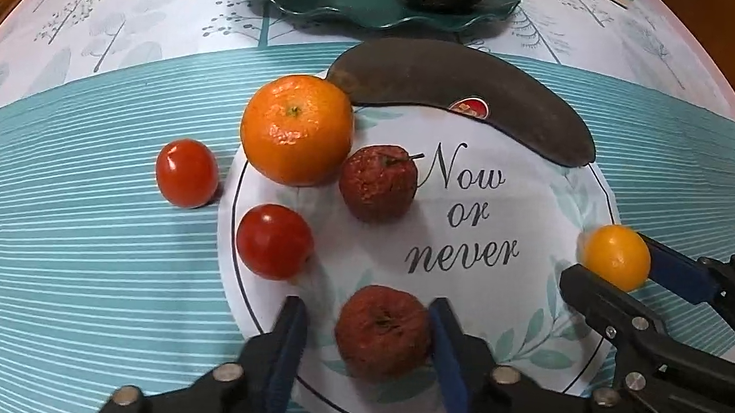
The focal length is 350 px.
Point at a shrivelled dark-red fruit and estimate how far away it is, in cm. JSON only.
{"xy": [383, 332], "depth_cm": 10.2}
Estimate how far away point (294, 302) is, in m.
0.114
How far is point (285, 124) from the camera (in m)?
0.122
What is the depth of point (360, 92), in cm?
15.8
